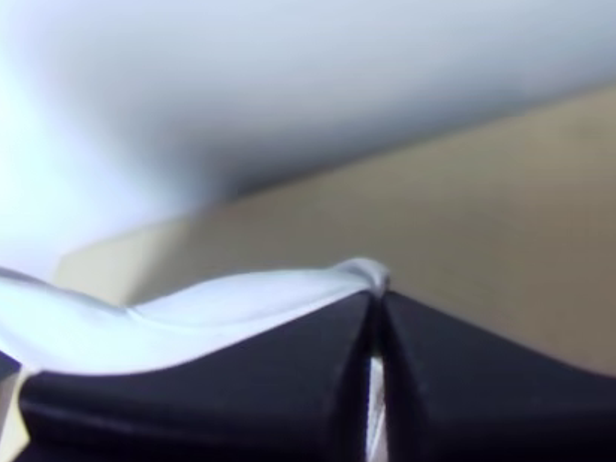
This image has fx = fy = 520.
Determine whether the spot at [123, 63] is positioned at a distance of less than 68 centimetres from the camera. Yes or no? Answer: yes
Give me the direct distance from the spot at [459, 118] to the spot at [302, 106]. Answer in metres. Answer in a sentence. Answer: The direct distance between the spot at [459, 118] and the spot at [302, 106] works out to 0.163 metres.
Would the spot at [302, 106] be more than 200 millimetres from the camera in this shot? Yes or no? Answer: yes
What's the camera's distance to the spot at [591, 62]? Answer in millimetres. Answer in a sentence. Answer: Measured from the camera, the spot at [591, 62] is 412 millimetres away.
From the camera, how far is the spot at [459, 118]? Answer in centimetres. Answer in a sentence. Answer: From where the picture was taken, the spot at [459, 118] is about 50.0 centimetres away.
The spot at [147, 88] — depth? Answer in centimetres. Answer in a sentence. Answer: The camera sees the spot at [147, 88] at a depth of 52.8 centimetres.
